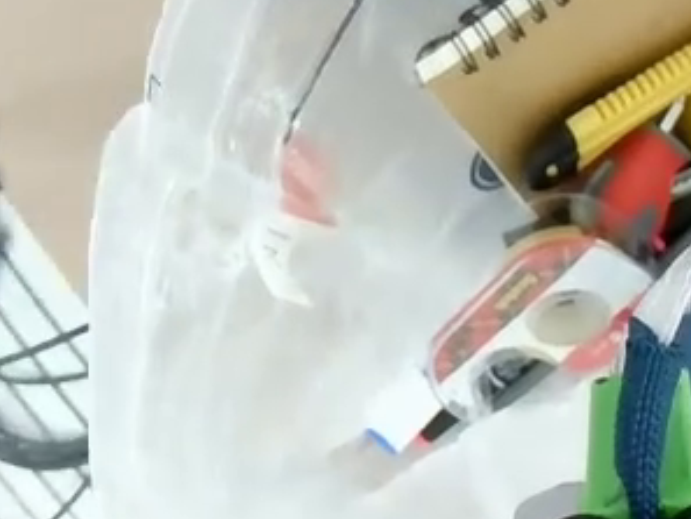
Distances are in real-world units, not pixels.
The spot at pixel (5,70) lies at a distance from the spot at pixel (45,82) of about 1 in.
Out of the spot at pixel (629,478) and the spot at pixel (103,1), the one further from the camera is the spot at pixel (103,1).
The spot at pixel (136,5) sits 14 in from the camera.
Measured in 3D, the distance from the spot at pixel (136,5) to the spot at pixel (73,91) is 2 in.
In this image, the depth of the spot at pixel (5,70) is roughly 15 in.
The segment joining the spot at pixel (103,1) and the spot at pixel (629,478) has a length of 13 in.
